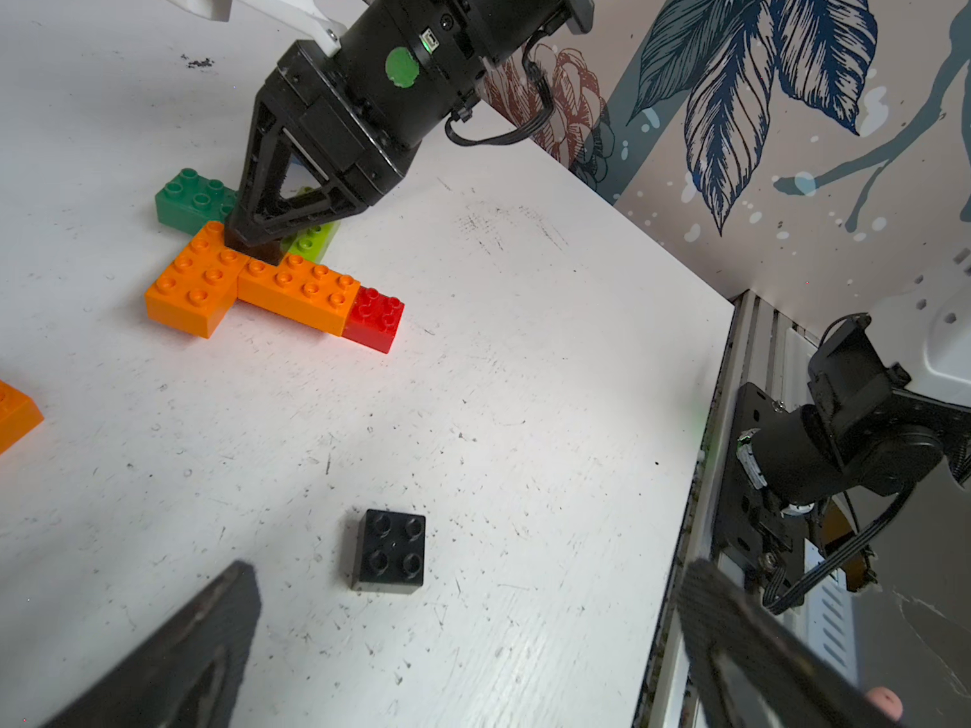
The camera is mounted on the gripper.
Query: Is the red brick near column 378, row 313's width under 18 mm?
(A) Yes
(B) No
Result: B
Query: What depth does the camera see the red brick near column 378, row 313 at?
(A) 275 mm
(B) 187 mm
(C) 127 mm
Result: A
